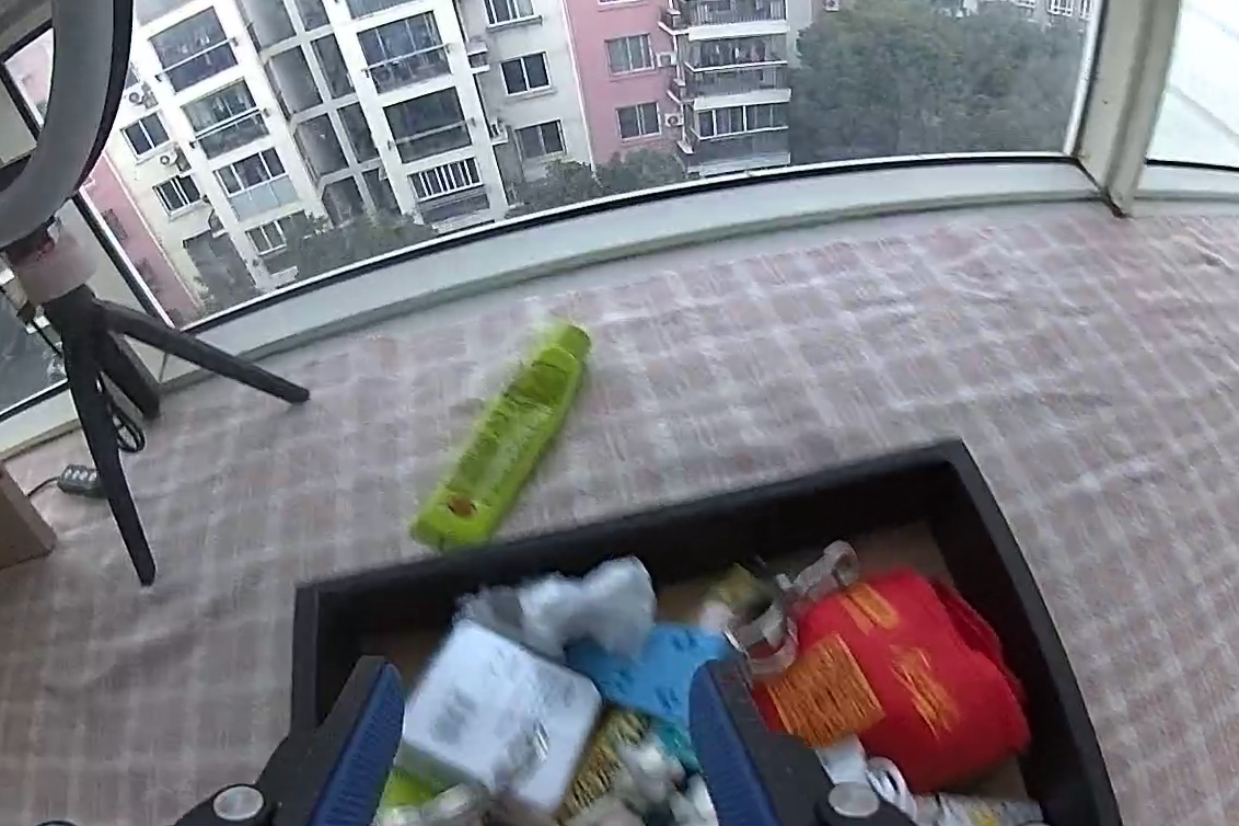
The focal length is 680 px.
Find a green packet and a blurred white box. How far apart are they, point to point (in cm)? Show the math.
Green packet: at (510, 447), depth ~ 36.9 cm
Blurred white box: at (499, 726), depth ~ 24.1 cm
Gap across the image ~ 11.2 cm
Depth gap = 36.9 - 24.1 = 12.8 cm
Straight-line distance = sqrt(gap across the image**2 + depth gap**2) = sqrt(11.2**2 + 12.8**2) = 17.0 cm
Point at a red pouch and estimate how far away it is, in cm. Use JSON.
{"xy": [904, 699], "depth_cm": 21.5}
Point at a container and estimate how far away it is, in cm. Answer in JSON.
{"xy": [1014, 557], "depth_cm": 23.8}
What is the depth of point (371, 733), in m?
0.094
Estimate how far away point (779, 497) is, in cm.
28.1
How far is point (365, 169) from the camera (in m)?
0.428
